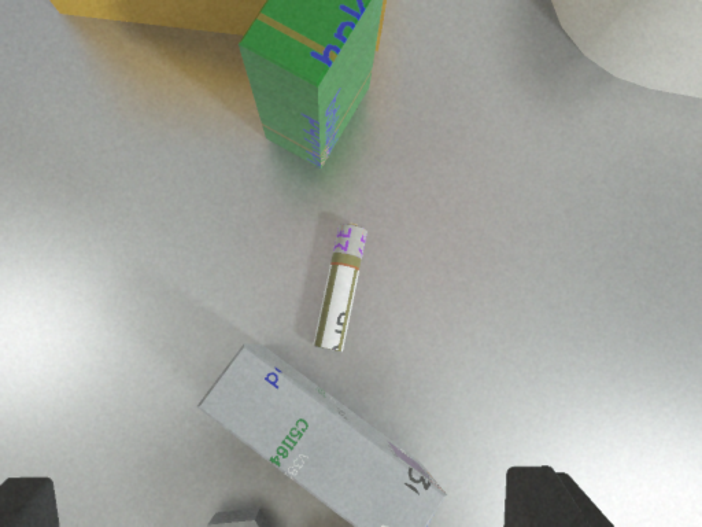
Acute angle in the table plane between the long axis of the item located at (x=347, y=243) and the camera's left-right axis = 78 deg
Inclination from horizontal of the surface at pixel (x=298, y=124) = 90 deg
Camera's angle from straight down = 9 deg
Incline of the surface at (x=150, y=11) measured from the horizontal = 90 deg
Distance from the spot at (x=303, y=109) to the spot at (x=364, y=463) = 0.101 m
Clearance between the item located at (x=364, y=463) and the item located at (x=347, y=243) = 0.010 m
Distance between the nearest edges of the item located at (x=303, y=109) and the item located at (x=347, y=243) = 0.024 m
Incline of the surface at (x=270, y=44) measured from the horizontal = 0 deg
